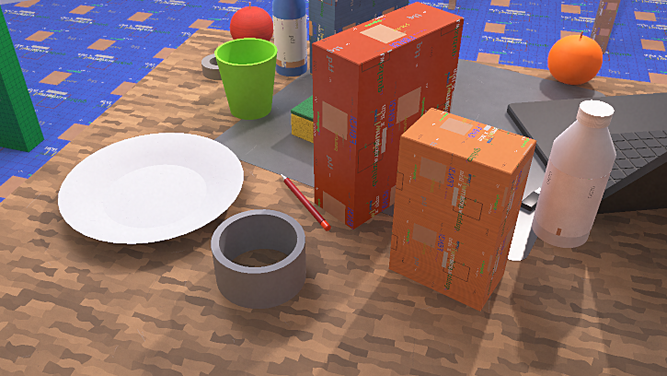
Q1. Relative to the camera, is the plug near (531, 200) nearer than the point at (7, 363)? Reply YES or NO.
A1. NO

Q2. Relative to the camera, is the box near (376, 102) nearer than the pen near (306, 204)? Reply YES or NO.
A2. YES

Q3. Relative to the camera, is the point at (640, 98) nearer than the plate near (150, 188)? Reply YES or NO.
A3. NO

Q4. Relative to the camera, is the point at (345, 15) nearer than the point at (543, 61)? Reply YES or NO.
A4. YES

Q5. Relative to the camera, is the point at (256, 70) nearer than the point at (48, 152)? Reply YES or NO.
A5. YES

